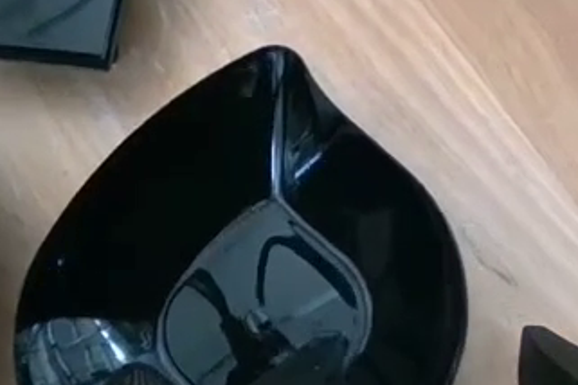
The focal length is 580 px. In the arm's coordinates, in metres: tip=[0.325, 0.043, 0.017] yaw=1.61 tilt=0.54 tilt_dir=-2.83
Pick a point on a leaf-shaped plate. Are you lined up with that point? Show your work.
Leaf-shaped plate: pixel (242, 357)
Where the gripper would land: (428, 347)
Offset right in the image ≈ -0.039 m
Offset up in the image ≈ -0.002 m
Image right, in the arm's axes = (cos(yaw), sin(yaw)) = (cos(1.61), sin(1.61)) = (-0.039, 0.999)
Image up, in the arm's axes = (-sin(yaw), cos(yaw)) = (-0.999, -0.039)
Move = offset right · image right + offset up · image up = -0.039 · (-0.039, 0.999) + (-0.002) · (-0.999, -0.039) = (0.004, -0.039) m
New position = tip + move = (0.325, 0.043) + (0.004, -0.039) = (0.329, 0.004) m
Distance to move = √(0.004² + (-0.039)²) = 0.039 m
Lined up (within 0.02 m)? 0.039 ≥ 0.02, so no
